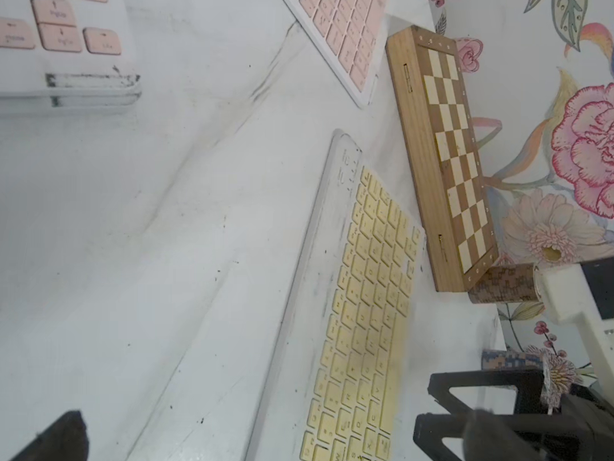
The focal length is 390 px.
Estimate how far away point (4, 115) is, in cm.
13.9
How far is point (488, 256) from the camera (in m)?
0.422
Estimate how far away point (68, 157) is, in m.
0.153
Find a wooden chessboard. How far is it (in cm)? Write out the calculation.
Location: (429, 90)
Edges: (416, 27), (471, 287)
Span in the image = √((471 − 416)² + (287 − 27)²) = 266 px
Physical span ≈ 23.8 cm
Depth = focal length × physical span / span in the image = 390 × 23.8 / 266 = 34.9 cm
